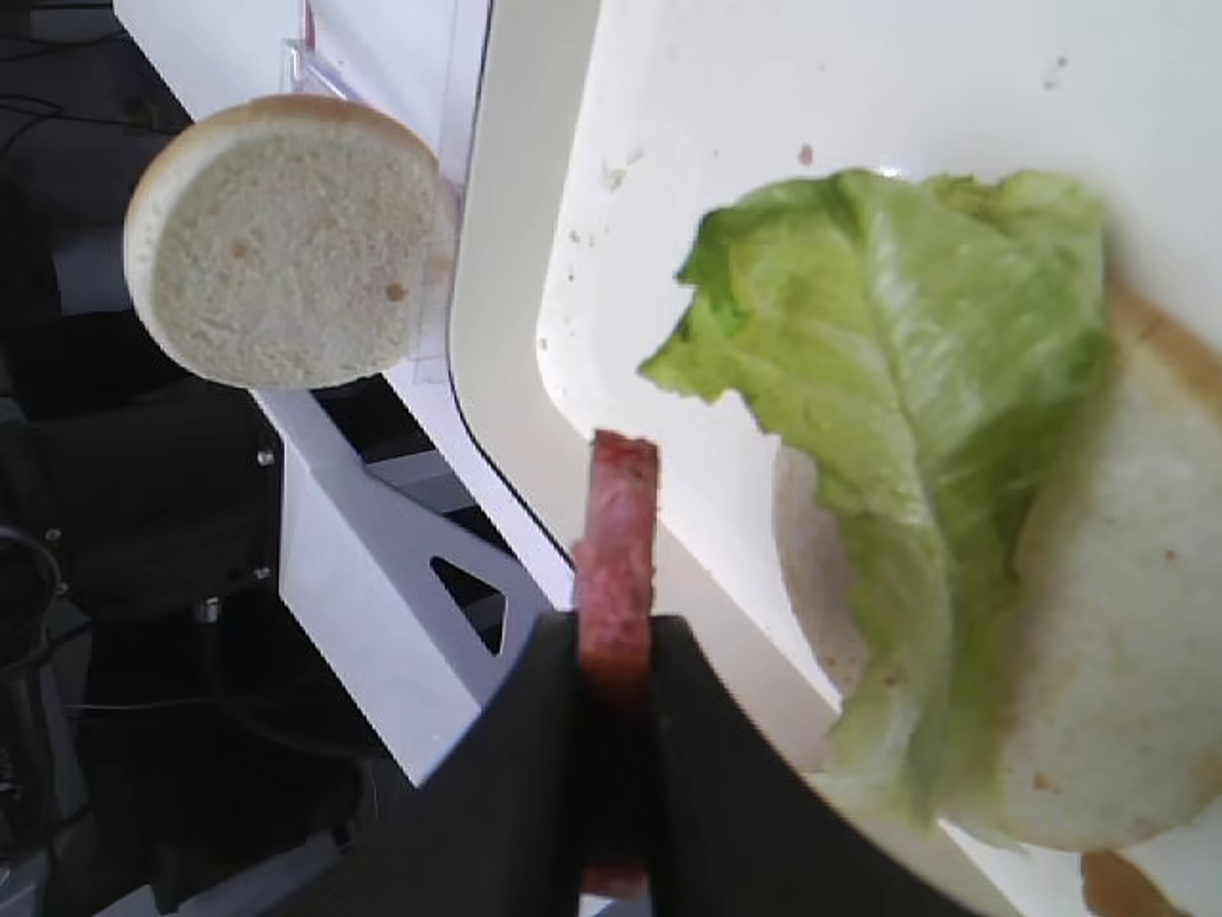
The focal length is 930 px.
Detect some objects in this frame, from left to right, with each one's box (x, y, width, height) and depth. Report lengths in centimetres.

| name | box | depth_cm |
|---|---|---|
| white bread bun | [124, 96, 330, 292] | 25.8 |
| white tray | [451, 0, 771, 917] | 22.8 |
| green lettuce leaf | [642, 170, 467, 657] | 12.3 |
| white bread bun | [773, 290, 449, 560] | 13.7 |

